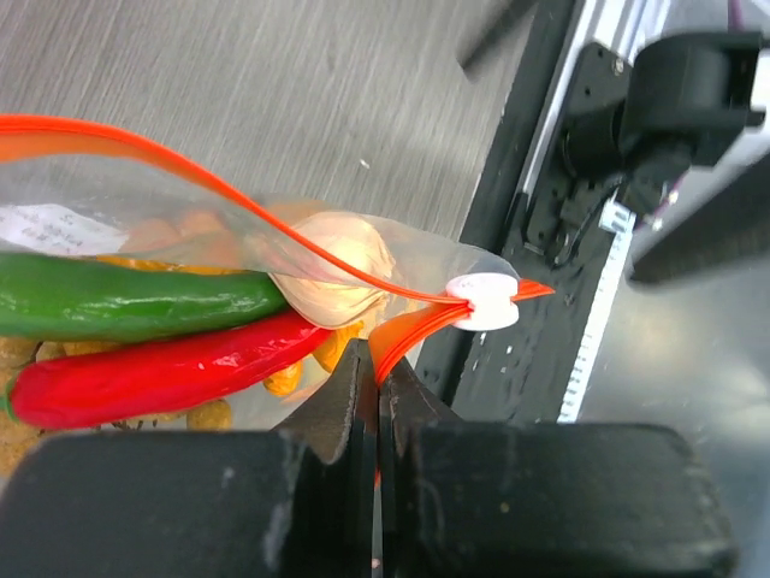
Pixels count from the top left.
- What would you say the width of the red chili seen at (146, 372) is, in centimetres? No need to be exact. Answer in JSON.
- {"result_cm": 3}
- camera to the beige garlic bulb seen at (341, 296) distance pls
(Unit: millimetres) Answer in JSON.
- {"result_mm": 174}
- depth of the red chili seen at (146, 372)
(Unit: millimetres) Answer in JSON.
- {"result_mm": 176}
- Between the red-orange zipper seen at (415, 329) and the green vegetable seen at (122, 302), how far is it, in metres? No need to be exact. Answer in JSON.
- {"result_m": 0.12}
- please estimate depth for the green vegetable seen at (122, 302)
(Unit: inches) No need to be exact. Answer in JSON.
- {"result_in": 7}
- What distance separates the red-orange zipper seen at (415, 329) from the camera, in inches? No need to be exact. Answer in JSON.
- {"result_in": 4}
